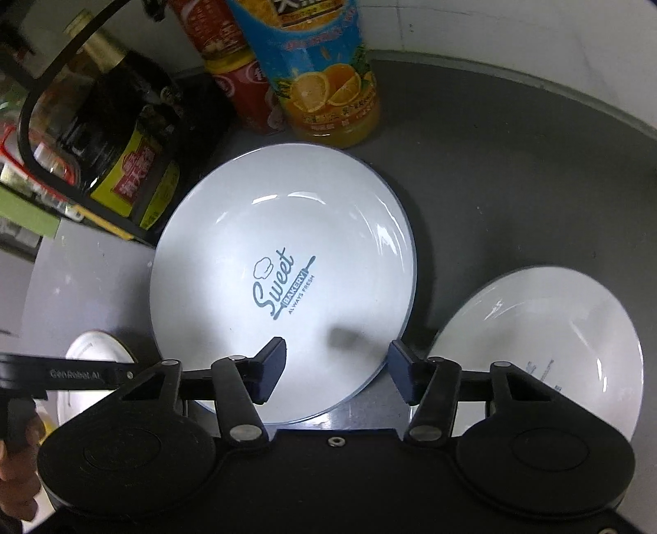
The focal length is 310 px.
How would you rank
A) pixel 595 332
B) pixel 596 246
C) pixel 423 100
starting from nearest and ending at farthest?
pixel 595 332, pixel 596 246, pixel 423 100

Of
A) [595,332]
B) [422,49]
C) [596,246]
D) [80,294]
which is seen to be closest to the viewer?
[595,332]

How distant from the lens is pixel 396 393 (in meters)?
0.191

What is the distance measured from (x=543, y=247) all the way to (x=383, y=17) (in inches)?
8.60

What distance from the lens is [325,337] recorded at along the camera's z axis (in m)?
0.203

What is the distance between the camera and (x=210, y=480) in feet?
0.134

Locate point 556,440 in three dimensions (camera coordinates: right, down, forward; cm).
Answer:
(4.6, 3.5, 4.4)

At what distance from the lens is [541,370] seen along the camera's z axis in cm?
16.8

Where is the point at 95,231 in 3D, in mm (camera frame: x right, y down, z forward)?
(-316, -51, 308)

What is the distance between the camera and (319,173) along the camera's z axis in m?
0.215

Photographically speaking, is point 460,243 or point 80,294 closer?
point 460,243

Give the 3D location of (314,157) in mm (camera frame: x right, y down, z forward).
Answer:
(-16, -83, 212)

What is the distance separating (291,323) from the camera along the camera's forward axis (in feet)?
0.701

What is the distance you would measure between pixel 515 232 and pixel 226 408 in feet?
0.716

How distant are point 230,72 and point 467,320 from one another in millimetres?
245

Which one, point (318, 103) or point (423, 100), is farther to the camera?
point (423, 100)

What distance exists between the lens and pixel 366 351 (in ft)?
0.590

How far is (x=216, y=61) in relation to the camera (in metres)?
0.185

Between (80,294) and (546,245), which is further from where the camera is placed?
(80,294)

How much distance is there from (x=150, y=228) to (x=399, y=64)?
25.4 centimetres

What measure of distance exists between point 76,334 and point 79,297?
0.048 metres

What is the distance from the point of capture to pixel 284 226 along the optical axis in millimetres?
231

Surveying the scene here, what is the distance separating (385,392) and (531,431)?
15.1cm
